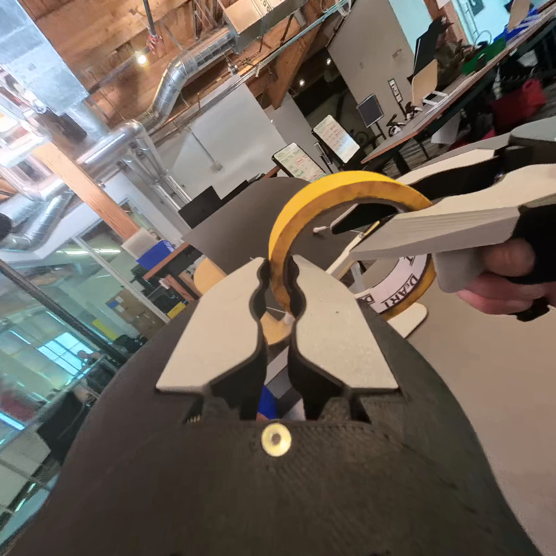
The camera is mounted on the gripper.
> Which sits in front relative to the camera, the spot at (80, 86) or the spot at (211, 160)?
The spot at (80, 86).
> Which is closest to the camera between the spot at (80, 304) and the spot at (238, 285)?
The spot at (238, 285).
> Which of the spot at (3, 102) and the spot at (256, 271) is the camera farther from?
The spot at (3, 102).
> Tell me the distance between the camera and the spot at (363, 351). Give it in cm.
~7 cm.
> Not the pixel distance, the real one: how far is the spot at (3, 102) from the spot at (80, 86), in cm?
~52 cm.
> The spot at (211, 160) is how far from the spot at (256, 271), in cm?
~484 cm.
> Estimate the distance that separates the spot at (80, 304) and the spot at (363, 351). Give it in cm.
~565 cm.
